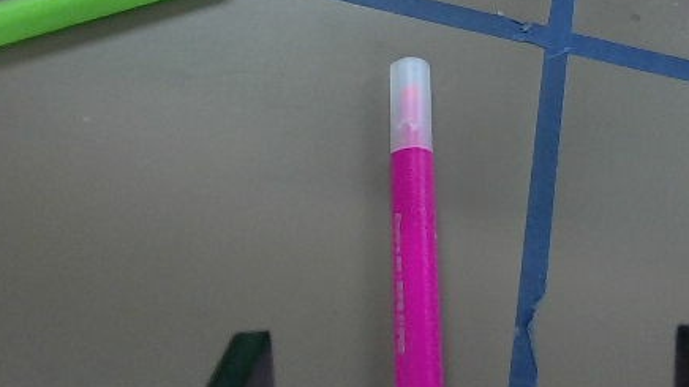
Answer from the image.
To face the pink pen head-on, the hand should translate 1.2 centimetres to the left and 0.1 centimetres up.
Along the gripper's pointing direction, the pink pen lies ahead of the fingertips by 9.8 centimetres.
